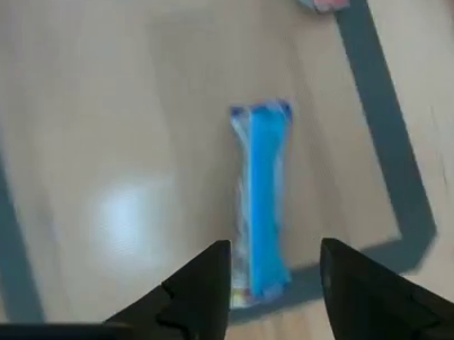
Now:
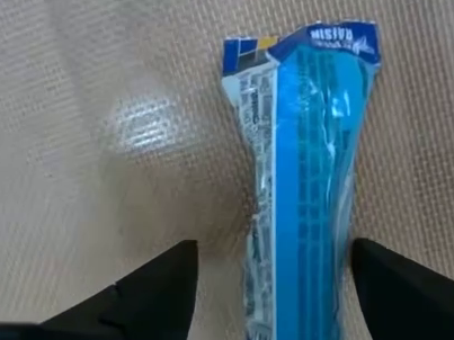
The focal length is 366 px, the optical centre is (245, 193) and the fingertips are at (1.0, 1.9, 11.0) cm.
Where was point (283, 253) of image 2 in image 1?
[254, 189]
